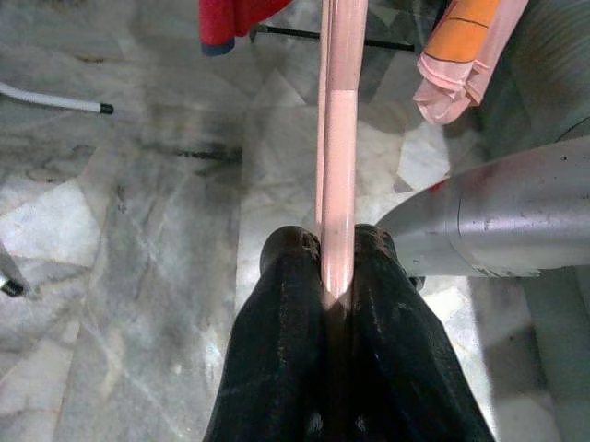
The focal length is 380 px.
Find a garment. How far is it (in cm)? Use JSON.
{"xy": [459, 57], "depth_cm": 59.9}
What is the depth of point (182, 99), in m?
0.989
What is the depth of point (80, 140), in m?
0.904
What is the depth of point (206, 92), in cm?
100.9
